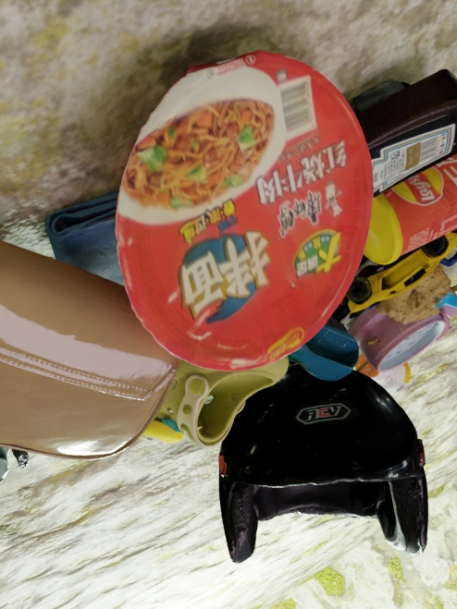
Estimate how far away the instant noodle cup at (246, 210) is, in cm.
53.3
